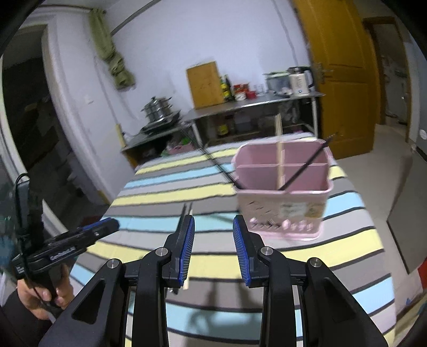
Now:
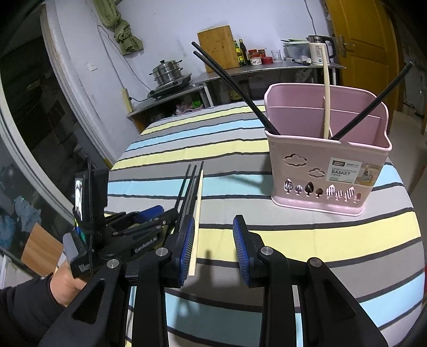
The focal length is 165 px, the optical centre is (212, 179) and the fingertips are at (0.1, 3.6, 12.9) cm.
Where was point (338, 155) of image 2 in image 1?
[285, 200]
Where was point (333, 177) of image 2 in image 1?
[284, 215]
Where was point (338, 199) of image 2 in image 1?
[294, 229]
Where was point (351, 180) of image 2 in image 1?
[300, 215]
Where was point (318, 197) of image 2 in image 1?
[278, 228]
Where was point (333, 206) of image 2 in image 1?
[291, 234]
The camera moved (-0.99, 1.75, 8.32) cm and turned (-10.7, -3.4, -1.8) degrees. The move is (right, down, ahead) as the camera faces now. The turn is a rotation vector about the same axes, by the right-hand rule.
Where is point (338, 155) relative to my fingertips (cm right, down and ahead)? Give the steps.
Match in image 1: (285, 200)
Lens distortion: too large to triangulate
Depth by eye ≈ 12.4 cm
Right of the camera ≈ 12.3 cm
Down from the camera ≈ -2.3 cm
From the fingertips = (right, down, depth) − fingertips = (12.3, -2.3, 12.4) − (0.1, 3.6, 12.9) = (12.2, -5.9, -0.5) cm
If I closed now, would that point be between the fingertips? no
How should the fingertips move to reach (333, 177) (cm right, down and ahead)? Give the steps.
Match in image 1: (284, 215)
Lens distortion: too large to triangulate
Depth by eye ≈ 14.5 cm
Right of the camera ≈ 13.3 cm
Down from the camera ≈ -0.2 cm
From the fingertips = (right, down, depth) − fingertips = (13.3, -0.2, 14.5) − (0.1, 3.6, 12.9) = (13.2, -3.8, 1.6) cm
If I closed now, would that point be between the fingertips? no
